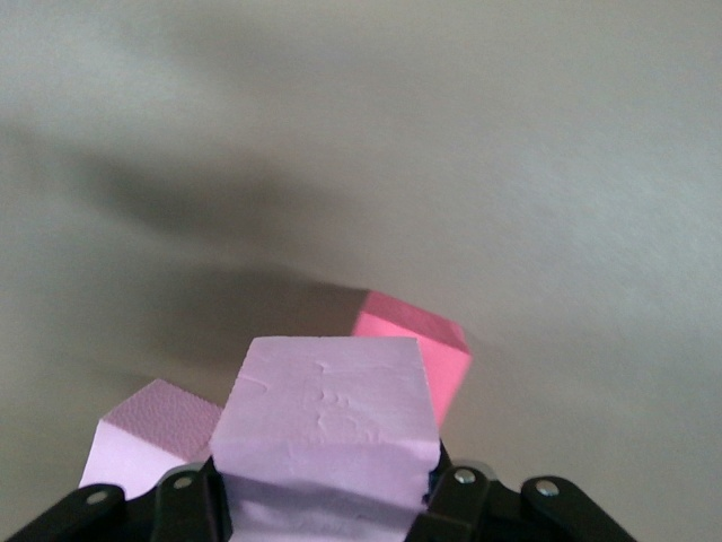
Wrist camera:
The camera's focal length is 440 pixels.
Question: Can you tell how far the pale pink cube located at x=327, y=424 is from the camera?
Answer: around 12.2 centimetres

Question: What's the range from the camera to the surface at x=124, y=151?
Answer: around 28.9 centimetres

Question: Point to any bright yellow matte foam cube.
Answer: not in the image

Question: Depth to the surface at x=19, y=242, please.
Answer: around 31.1 centimetres

